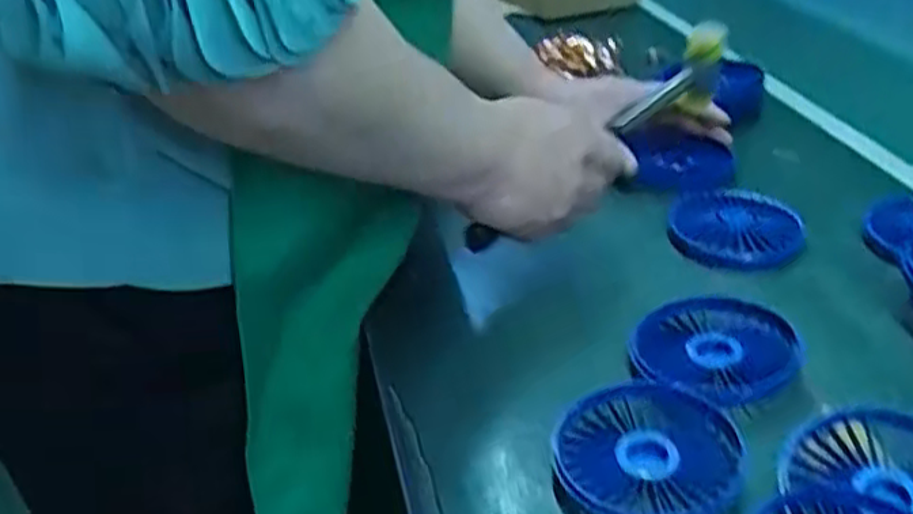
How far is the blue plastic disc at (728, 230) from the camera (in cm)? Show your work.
Opposite edges: (667, 230), (804, 230)
Real span: about 9.5 cm
Span in the image = 804 - 667 = 137 px
Focal length: about 860 px
Depth = focal length * real span / span in the image = 860 * 9.5 / 137 = 59.6 cm
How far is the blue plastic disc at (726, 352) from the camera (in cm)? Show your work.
Opposite edges: (643, 319), (795, 375)
Real span: about 8.9 cm
Span in the image = sqrt((795 - 643)^2 + (375 - 319)^2) = 162 px
Depth = focal length * real span / span in the image = 860 * 8.9 / 162 = 47.2 cm
